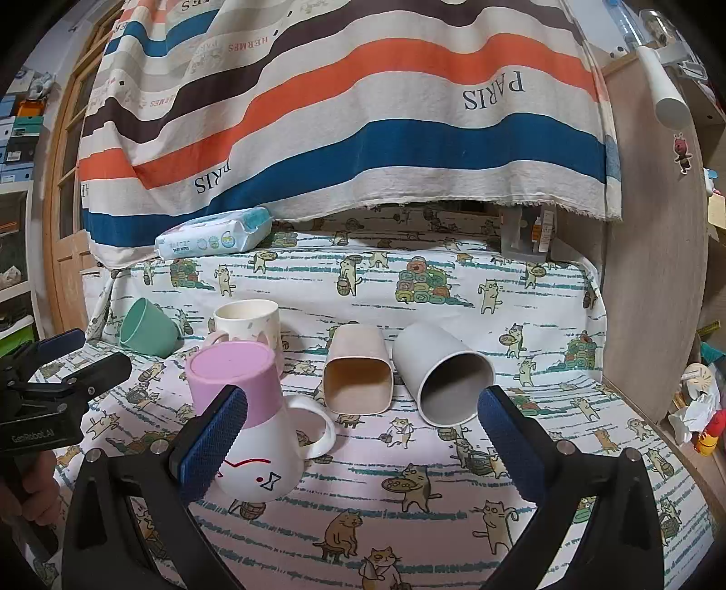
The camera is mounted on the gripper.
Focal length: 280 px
### what is distance of the point at (187,353) to the camera
Tell me briefly.
Roughly 0.375 m from the viewpoint.

### Check whether the distance from the camera to the point at (453,343) is below 0.6 m. (yes/no)
Yes

### i need the depth for the point at (546,267)
Answer in a sentence.
The point at (546,267) sits about 0.342 m away.

### Determine whether the point at (421,303) is positioned at a distance of less than 0.21 m from the camera. (yes/no)
No

### Is the gap between the camera and the point at (435,196) smaller than 0.2 m? (yes/no)
No

### The point at (328,130) is how far from the camera? Answer in a sentence.
I'd say 0.350 m.

### depth of the point at (243,449)
Tell me briefly.
Close to 0.149 m.

### How long would a straight line from the point at (328,130) to the point at (453,343) be? Tell me briefly.
Roughly 0.337 m.

